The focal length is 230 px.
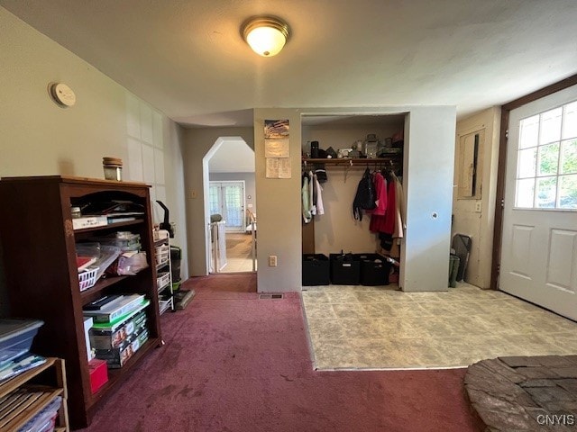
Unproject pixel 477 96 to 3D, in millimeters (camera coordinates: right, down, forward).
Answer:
(1981, -1253, 2426)

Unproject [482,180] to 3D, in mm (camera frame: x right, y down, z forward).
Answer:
(2425, -444, 2887)

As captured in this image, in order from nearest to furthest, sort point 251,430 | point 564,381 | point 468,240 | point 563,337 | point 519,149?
1. point 251,430
2. point 564,381
3. point 563,337
4. point 519,149
5. point 468,240

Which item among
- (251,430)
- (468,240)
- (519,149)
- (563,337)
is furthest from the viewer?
(468,240)

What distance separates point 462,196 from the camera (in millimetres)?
3207

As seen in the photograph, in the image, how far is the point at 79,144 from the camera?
1667 mm

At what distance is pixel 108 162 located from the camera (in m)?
1.47

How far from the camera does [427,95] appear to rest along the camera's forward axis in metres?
2.39

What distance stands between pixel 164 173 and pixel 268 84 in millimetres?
1701

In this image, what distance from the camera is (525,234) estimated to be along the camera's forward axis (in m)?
2.53

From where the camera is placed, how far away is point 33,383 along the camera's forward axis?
1.08m

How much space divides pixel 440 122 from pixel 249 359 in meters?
3.12

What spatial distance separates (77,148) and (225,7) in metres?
1.40

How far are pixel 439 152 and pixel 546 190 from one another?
1033mm

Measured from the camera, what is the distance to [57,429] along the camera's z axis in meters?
1.05

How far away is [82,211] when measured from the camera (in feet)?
4.54

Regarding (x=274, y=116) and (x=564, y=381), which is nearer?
(x=564, y=381)

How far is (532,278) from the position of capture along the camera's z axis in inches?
96.5

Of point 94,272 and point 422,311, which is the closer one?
point 94,272

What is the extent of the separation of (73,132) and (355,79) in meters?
2.21

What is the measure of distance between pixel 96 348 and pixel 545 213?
3.94 metres

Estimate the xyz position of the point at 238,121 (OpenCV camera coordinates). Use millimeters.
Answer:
(-671, -1276, 3104)

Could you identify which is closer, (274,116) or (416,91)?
(416,91)
